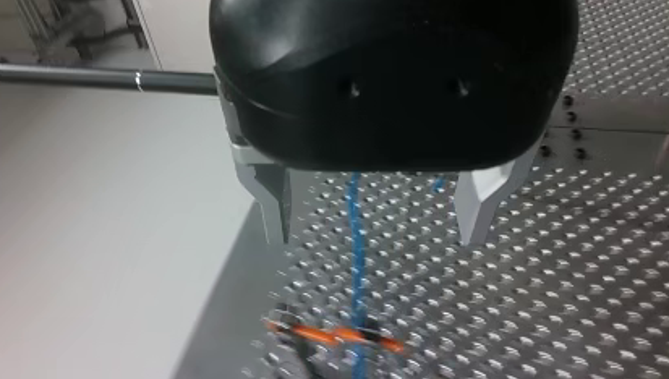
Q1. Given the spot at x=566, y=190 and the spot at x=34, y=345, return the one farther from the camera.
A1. spot at x=34, y=345

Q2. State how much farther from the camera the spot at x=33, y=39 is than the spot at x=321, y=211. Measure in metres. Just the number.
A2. 1.581

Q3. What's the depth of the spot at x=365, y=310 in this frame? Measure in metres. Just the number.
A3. 0.345

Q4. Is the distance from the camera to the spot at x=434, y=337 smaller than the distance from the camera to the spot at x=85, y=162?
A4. Yes.

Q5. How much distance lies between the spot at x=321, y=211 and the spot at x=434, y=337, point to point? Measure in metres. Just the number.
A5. 0.152

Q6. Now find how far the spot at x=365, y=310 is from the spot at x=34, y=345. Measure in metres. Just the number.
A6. 1.105

